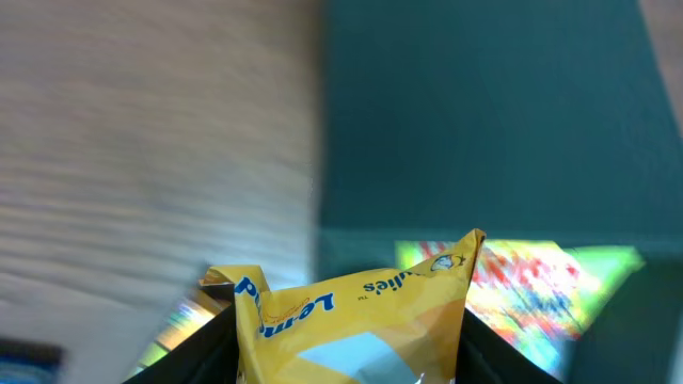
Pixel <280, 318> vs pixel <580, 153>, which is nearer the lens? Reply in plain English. Pixel <280, 318>, I think.
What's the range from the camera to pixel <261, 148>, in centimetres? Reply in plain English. 22.3 centimeters from the camera.
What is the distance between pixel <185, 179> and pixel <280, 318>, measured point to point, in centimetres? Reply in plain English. Estimated: 17.6 centimeters.
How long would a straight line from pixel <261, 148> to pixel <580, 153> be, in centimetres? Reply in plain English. ~18.3 centimeters
